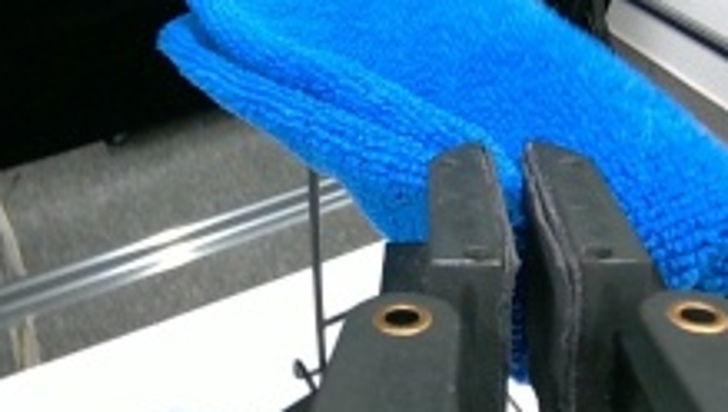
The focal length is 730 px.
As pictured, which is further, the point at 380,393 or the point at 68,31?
the point at 68,31

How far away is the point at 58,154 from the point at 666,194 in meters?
1.410

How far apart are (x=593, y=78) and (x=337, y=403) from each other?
0.309ft

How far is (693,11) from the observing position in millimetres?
1474

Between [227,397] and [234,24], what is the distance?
0.292 metres

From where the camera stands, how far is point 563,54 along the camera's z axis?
0.464 feet

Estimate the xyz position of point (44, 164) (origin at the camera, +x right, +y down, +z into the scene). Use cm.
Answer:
(-62.4, -8.6, 149.7)

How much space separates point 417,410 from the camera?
5.7 cm

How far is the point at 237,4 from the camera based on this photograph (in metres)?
0.161

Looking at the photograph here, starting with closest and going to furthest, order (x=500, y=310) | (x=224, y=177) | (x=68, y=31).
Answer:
(x=500, y=310), (x=68, y=31), (x=224, y=177)

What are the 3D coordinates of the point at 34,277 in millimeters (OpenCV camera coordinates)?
(-552, 118, 1300)

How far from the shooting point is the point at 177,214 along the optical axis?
1406mm

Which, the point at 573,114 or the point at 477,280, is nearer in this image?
the point at 477,280

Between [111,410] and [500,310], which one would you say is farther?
[111,410]

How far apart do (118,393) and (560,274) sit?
0.374 meters

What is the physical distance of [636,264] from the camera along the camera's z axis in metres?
0.073

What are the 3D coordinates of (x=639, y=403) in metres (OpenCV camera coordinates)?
(0.028, 0.020, 0.071)

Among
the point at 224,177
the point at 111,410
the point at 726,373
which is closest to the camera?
the point at 726,373

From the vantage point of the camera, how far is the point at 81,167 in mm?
1494

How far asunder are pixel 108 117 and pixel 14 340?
0.415 meters

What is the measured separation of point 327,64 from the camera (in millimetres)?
139

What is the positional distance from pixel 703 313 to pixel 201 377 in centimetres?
37.6

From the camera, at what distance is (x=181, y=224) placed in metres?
1.389
